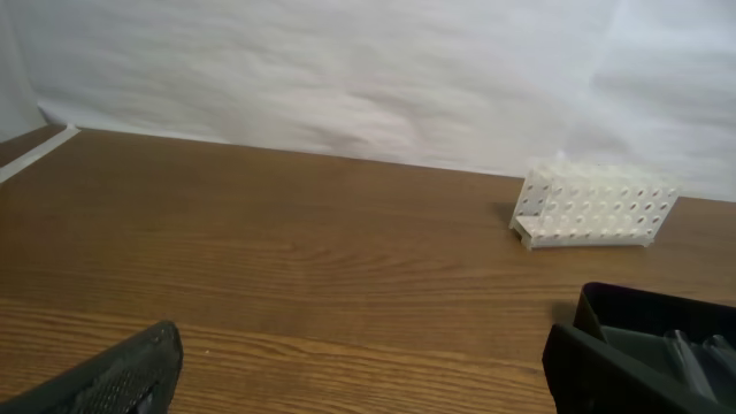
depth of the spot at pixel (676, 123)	0.572 meters
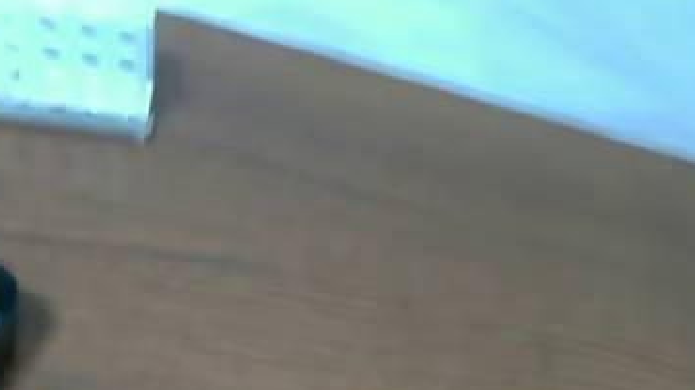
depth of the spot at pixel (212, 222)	0.414 meters
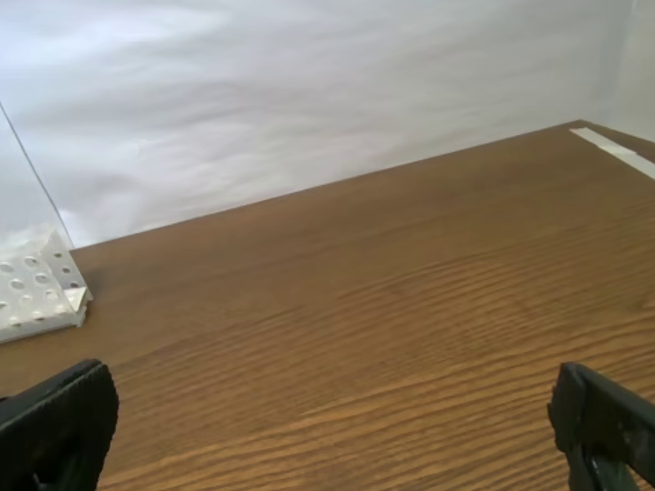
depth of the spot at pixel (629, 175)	0.536 meters
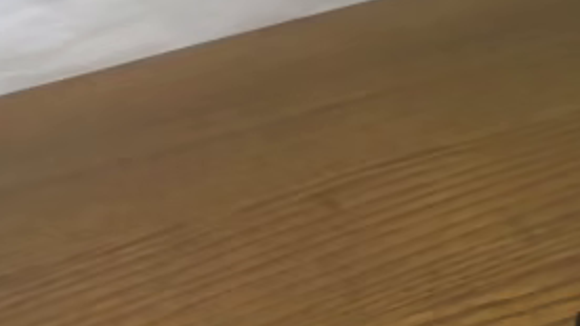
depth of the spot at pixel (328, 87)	0.544 meters
